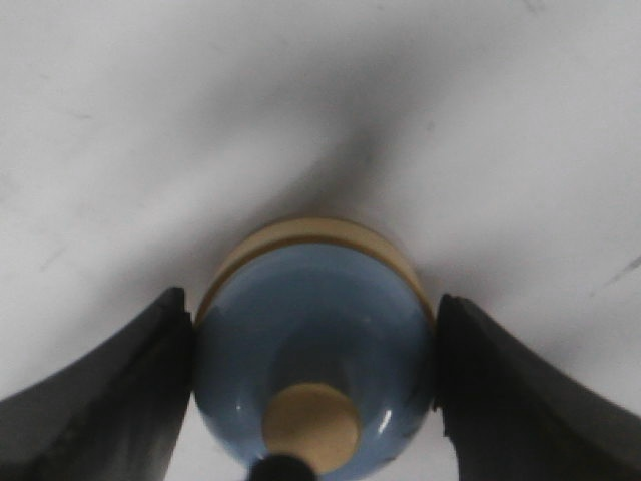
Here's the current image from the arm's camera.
The range from the camera to the surface at (70, 266) is 5.5 inches.
The extra depth of the surface at (589, 209) over the surface at (510, 415) is 2.3 inches.
Of the surface at (593, 402) and the surface at (611, 78), the more remote from the camera is the surface at (611, 78).
The vector from the surface at (510, 415) to the surface at (179, 60) has a length of 4.5 inches.
The distance from the surface at (254, 214) to the surface at (611, 78) is 4.2 inches.
Seen from the camera, the surface at (179, 60) lies at a depth of 5.3 inches.
